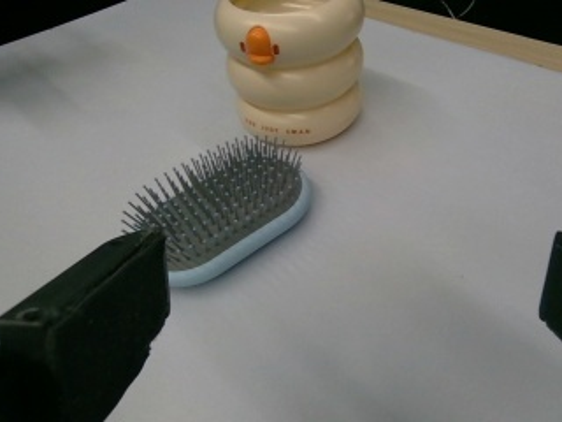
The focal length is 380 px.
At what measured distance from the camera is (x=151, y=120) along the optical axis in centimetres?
35.4

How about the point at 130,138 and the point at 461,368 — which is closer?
the point at 461,368

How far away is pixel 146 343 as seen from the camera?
0.263 feet

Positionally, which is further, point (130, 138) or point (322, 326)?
point (130, 138)

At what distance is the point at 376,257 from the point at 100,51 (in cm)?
41.7

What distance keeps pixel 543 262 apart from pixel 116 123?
35.1cm

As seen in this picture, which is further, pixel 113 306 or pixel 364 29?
pixel 364 29

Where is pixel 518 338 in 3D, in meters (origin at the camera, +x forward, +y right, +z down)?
(0.178, 0.118, 0.063)

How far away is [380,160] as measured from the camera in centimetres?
27.8

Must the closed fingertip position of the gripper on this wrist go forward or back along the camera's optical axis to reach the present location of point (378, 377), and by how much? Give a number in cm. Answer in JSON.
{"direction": "forward", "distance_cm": 6.8}

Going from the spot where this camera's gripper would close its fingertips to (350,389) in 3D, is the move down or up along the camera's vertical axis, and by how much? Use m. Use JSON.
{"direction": "down", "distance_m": 0.078}

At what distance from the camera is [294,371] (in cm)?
18.7

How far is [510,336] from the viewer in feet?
0.591

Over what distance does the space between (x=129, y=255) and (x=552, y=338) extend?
0.650 feet

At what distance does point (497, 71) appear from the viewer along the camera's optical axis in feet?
1.097

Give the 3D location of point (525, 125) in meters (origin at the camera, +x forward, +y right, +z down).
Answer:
(0.280, 0.191, -0.067)

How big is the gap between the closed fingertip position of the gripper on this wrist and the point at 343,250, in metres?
0.122

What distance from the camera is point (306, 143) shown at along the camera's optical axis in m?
0.288

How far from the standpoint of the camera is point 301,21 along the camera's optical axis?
228 millimetres

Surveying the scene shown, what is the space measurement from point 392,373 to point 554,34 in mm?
1450

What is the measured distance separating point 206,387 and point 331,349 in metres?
0.064

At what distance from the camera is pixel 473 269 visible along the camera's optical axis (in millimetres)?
207

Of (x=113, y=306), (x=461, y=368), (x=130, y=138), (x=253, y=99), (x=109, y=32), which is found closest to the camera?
(x=113, y=306)

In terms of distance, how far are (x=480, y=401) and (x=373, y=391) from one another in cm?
4.8

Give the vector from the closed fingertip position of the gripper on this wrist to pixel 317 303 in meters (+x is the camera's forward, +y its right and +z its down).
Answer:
(0.099, 0.001, 0.044)

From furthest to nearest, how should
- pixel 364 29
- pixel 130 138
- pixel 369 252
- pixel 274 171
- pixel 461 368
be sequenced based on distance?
pixel 364 29
pixel 130 138
pixel 274 171
pixel 369 252
pixel 461 368

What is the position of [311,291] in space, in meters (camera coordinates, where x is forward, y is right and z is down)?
(0.216, 0.018, 0.045)
